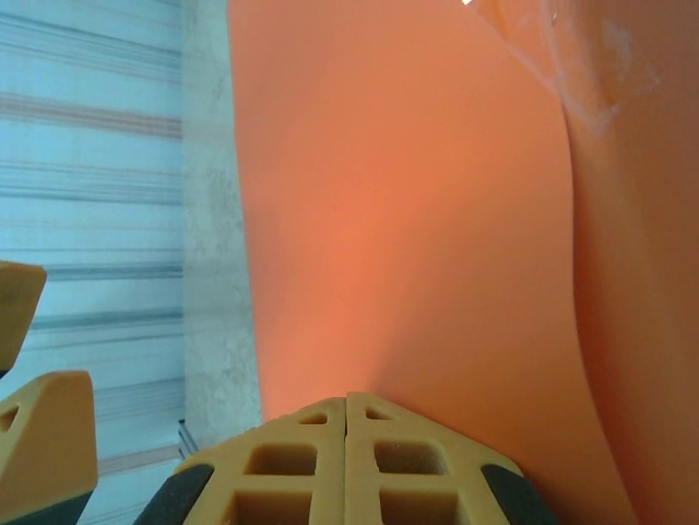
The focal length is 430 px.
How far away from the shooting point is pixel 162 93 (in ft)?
2.17

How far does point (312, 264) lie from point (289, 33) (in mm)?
84

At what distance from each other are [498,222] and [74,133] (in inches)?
27.33

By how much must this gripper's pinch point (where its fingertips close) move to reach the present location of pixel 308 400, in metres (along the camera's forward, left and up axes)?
(0.040, 0.013, -0.010)

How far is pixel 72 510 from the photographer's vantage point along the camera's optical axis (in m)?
0.13

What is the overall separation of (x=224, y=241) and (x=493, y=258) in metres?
0.41

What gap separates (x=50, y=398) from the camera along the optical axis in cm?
11.9

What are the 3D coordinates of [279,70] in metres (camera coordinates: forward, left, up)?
(0.158, 0.025, 0.070)

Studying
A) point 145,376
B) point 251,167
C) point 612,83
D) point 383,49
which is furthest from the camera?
point 145,376

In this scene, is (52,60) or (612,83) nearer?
(612,83)

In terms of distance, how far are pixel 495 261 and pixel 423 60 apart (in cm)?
4.7

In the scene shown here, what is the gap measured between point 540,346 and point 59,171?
27.55 inches

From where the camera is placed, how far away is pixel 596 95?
2.50 inches

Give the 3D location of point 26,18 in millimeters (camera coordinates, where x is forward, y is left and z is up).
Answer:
(567, 425, 320)

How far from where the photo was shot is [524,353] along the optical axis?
6.9 centimetres

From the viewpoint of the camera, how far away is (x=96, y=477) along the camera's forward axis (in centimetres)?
13.3

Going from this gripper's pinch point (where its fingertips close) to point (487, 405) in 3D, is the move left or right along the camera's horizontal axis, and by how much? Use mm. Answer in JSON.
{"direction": "right", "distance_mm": 24}

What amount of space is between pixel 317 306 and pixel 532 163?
0.261ft

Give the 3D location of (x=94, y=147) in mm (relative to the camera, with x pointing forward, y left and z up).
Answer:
(619, 366, 163)

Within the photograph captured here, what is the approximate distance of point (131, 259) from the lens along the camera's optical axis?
25.73 inches

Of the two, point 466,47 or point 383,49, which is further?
point 383,49

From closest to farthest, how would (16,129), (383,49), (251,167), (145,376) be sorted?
(383,49) → (251,167) → (16,129) → (145,376)

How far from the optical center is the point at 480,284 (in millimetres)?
76

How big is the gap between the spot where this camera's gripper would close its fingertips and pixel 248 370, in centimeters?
32.8

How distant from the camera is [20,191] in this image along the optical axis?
0.57 meters

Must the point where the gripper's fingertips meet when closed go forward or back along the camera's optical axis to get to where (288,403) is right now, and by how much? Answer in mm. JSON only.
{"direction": "forward", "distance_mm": 52}

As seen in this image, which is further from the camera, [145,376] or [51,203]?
[145,376]
